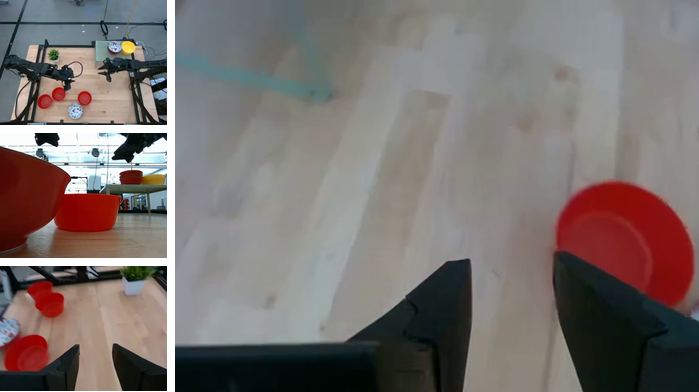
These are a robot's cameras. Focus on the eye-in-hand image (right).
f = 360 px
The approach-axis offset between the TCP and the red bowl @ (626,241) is 21.1 centimeters.
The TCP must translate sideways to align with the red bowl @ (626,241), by 13.3 centimeters right.
